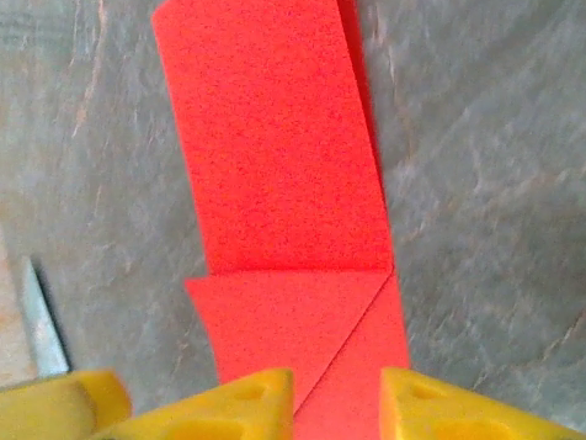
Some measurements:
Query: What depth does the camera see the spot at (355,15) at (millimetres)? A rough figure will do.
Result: 128
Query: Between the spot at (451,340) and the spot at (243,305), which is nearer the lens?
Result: spot at (451,340)
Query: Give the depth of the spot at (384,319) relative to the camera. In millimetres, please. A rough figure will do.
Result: 139
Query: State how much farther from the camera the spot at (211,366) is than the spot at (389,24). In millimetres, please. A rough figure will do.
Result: 113
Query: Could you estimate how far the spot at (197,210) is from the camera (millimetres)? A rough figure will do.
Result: 206
